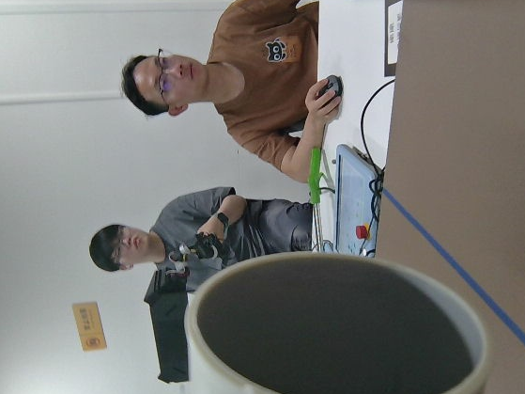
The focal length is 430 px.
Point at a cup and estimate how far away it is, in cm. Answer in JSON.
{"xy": [305, 338], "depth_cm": 16.1}
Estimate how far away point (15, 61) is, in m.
2.161
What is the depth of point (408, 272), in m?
0.158
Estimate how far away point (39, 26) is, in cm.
212.8
